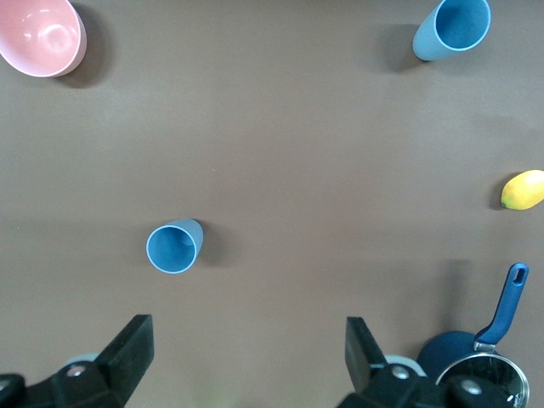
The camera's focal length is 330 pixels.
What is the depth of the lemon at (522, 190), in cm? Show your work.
Physical size ≈ 6.6 cm
Opposite edges: (522, 172), (522, 210)
Size in pixels = 210 - 172 = 38 px
Distance = focal length · physical size / size in pixels = 330 · 6.6 / 38 = 57.3 cm
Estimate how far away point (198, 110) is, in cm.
57.6
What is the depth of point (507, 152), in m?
0.589
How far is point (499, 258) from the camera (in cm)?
62.6
